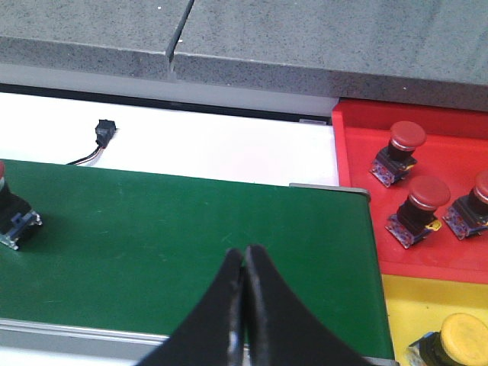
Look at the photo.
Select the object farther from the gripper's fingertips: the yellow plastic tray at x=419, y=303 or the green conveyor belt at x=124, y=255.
yellow plastic tray
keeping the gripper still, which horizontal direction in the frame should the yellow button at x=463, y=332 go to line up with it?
left
